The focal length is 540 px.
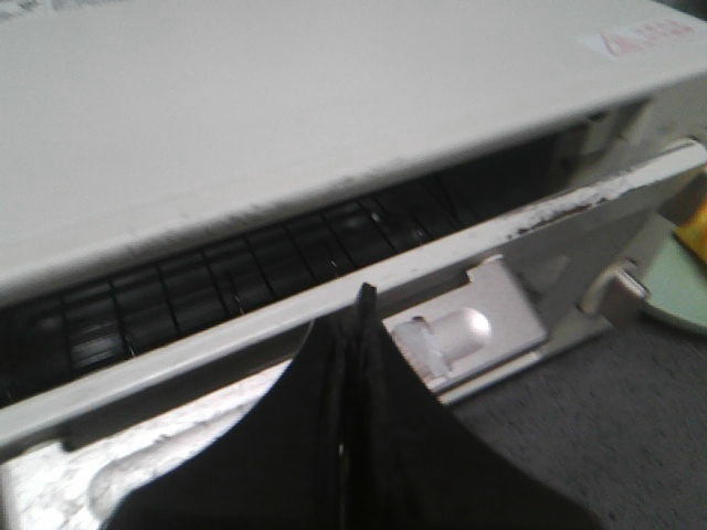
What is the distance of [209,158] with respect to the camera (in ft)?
0.594

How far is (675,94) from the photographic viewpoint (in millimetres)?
218

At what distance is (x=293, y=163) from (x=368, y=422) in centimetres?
11.1

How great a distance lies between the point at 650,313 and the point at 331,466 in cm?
31.8

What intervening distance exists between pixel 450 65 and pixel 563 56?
4.8cm

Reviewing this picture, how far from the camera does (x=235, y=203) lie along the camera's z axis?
0.543ft

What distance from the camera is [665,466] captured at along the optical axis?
274 millimetres

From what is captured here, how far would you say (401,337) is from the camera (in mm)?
172

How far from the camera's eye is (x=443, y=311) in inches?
6.99

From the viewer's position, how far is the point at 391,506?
6.3 cm

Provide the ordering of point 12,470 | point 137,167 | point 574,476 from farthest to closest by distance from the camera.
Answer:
1. point 574,476
2. point 137,167
3. point 12,470

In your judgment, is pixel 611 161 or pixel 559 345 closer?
pixel 611 161

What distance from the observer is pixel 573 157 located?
9.25 inches

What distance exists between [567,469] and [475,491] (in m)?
0.248

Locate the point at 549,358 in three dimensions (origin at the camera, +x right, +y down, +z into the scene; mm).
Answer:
(112, 68, 314)

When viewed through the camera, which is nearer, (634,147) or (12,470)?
(12,470)

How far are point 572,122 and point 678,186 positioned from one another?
5.9 centimetres

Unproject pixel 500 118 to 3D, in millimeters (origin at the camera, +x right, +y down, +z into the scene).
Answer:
(53, -44, 197)

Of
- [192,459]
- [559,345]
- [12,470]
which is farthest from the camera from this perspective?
[559,345]

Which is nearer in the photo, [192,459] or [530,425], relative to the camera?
[192,459]

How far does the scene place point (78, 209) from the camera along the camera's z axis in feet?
0.543

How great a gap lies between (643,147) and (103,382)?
22.2 centimetres

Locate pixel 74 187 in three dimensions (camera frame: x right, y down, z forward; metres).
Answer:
(-0.089, -0.017, 0.173)
